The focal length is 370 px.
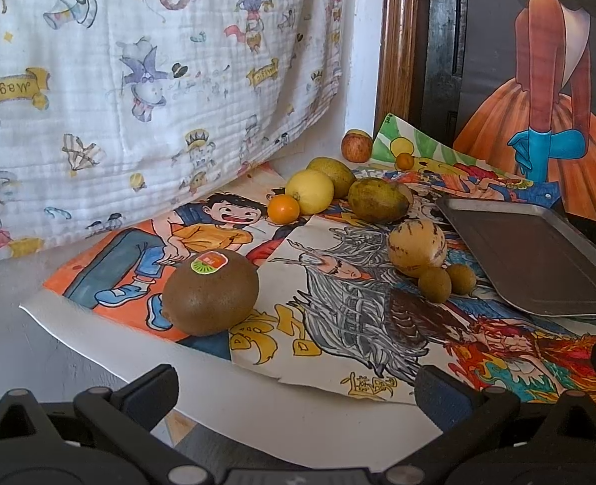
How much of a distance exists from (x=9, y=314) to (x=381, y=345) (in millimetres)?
277

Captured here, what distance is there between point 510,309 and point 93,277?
0.348m

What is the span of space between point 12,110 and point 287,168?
47.2 cm

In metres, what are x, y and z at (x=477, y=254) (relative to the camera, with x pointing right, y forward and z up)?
(0.184, 0.350, -0.009)

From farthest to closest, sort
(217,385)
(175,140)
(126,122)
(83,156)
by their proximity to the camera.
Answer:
(175,140)
(126,122)
(83,156)
(217,385)

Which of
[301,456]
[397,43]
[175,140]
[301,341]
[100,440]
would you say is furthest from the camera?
[397,43]

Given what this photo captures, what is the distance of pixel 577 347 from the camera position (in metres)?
0.226

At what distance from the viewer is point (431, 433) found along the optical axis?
162mm

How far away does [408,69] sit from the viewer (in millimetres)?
737

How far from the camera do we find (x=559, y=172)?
0.887 m

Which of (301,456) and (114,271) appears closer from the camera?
(301,456)

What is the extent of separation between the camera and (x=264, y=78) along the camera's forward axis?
0.433 metres

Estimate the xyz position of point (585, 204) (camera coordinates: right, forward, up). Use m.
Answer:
(0.883, 0.888, 0.142)

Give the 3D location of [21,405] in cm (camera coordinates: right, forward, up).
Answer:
(-7.3, 7.0, -4.1)

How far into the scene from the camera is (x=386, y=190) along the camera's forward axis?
40.7 centimetres

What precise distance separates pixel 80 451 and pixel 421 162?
31.39 inches

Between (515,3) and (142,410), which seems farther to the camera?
(515,3)

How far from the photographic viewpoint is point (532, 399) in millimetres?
183

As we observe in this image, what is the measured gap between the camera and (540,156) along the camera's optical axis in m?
0.892

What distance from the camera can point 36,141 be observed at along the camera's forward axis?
0.684ft

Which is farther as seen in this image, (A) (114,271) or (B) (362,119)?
(B) (362,119)

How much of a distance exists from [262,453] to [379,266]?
8.37 inches

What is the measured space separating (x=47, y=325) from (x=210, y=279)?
0.433 ft
